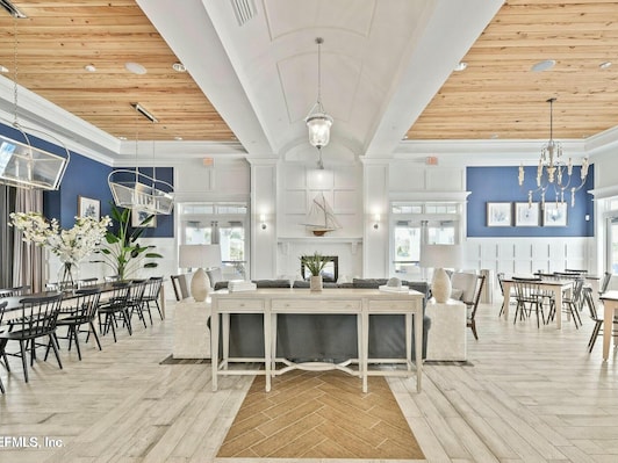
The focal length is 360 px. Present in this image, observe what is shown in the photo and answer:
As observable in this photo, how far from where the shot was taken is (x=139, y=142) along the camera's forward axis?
26.6 feet

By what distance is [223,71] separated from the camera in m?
3.97

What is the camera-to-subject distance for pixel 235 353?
4.04 m

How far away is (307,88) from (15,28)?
3.63 meters

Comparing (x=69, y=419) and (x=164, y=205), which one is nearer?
(x=69, y=419)

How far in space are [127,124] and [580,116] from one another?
8.31 m

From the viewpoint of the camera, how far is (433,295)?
4.33 metres

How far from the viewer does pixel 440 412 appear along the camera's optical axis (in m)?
2.97

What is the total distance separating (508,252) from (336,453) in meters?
7.62

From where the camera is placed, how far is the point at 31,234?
4.38 meters

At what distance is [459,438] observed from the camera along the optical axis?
8.45 ft

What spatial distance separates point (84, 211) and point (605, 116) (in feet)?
32.8

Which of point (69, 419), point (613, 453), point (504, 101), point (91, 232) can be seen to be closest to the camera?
point (613, 453)

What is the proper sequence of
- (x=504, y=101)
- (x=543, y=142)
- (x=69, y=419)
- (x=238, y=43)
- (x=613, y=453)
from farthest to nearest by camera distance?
(x=543, y=142) > (x=504, y=101) > (x=238, y=43) > (x=69, y=419) > (x=613, y=453)

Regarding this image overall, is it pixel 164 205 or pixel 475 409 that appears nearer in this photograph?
pixel 475 409

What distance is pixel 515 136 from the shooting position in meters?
7.54

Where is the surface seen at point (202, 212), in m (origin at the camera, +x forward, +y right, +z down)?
(8.74, -2.57, -0.45)

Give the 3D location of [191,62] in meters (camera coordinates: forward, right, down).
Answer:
(3.76, -1.23, -1.77)

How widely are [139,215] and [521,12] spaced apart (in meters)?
7.97

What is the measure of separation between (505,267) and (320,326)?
253 inches

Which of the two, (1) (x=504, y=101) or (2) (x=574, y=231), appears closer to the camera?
(1) (x=504, y=101)

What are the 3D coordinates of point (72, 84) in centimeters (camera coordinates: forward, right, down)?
(501, -327, -204)

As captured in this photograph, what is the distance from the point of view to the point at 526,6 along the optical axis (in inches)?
130
